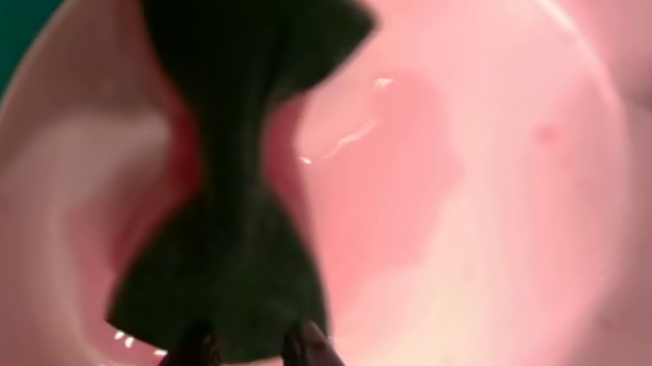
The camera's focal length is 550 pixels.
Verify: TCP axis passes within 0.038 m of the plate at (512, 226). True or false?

False

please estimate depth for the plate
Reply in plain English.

Measured from the camera, the plate is 0.156 m away.

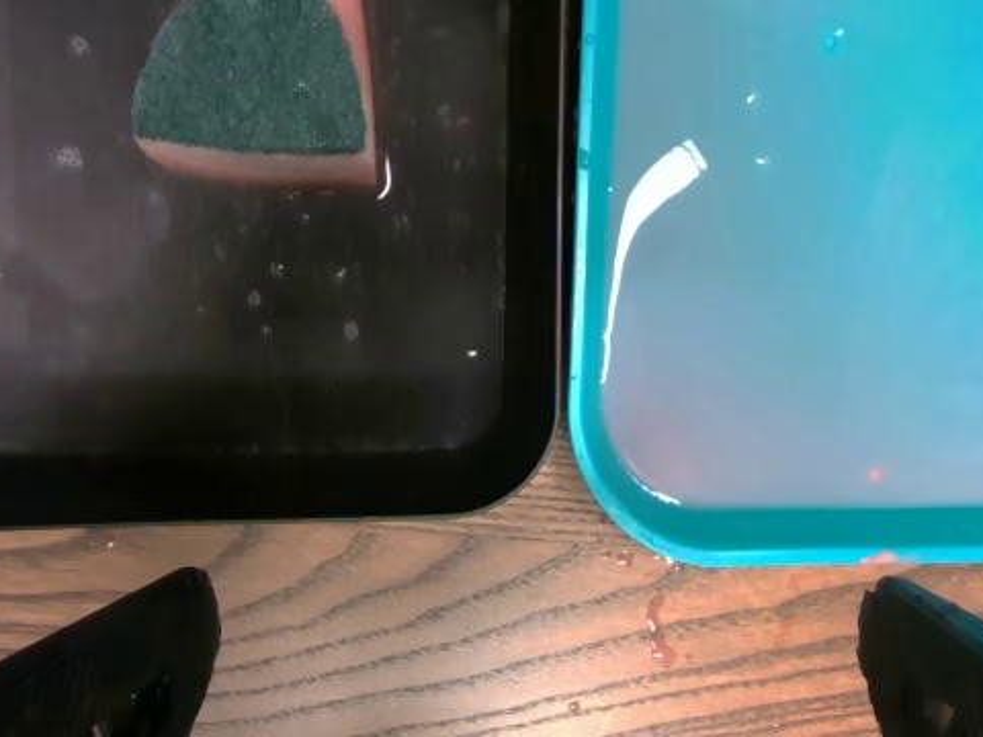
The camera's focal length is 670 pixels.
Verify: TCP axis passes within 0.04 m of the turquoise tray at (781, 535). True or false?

False

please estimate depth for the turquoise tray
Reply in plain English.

Measured from the camera, the turquoise tray is 0.198 m away.

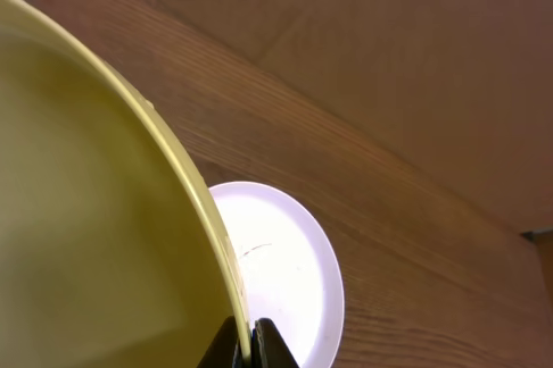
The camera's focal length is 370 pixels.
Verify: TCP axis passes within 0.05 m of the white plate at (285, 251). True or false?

False

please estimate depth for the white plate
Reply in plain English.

Measured from the camera, the white plate is 0.332 m away.

